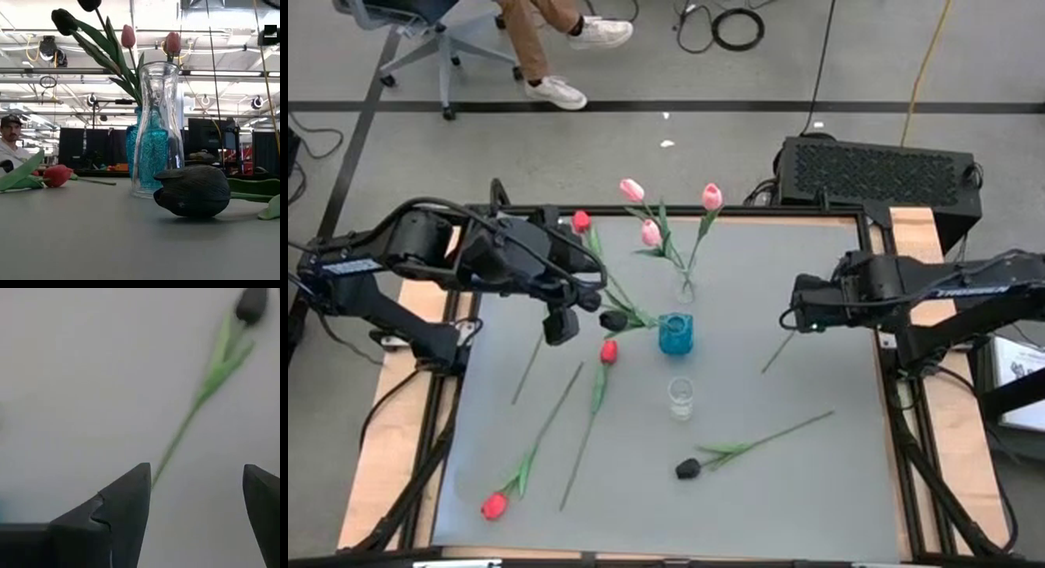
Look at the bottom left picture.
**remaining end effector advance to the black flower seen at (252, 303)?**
0.212 metres

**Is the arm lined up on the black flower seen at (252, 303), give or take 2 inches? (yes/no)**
no

